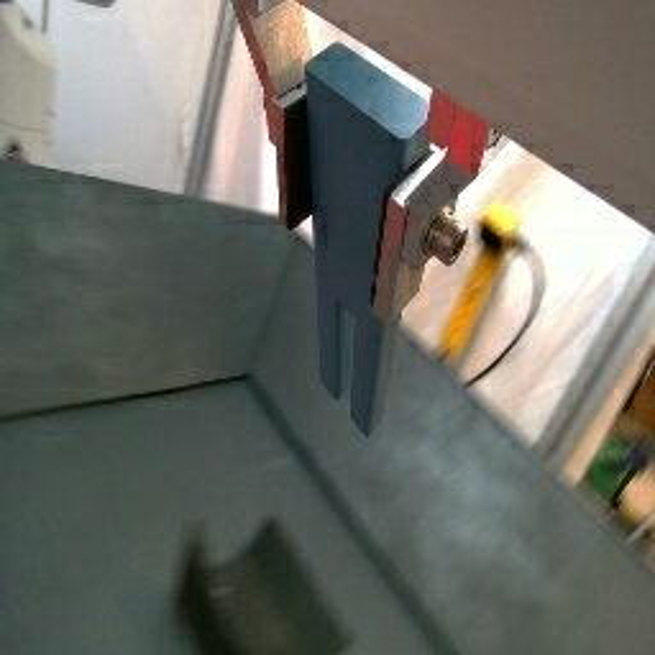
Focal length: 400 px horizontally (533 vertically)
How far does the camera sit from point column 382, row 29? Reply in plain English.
That's 0.078 metres.
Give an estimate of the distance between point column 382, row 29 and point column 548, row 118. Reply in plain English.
Roughly 0.034 metres in a straight line.
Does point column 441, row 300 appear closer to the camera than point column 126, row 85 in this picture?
Yep.
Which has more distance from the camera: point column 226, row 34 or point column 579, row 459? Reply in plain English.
I think point column 226, row 34.
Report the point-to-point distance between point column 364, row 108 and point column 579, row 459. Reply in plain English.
I'd say 0.558 metres.
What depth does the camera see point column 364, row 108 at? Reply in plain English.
Close to 0.110 metres.
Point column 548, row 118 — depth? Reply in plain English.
0.063 metres, roughly.
